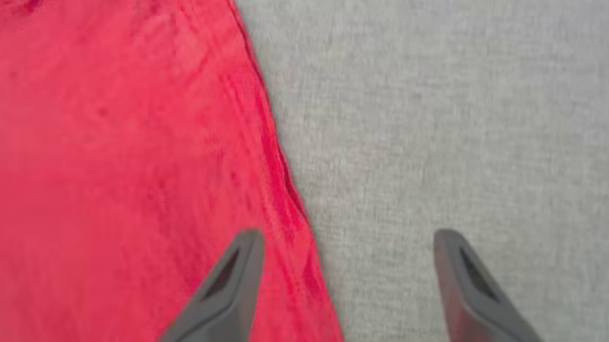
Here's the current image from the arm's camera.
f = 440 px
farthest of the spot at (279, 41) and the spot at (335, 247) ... spot at (279, 41)
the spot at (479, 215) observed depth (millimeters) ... 177
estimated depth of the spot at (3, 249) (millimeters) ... 197
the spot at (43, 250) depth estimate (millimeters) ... 194
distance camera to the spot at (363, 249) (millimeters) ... 180
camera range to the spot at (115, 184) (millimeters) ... 203
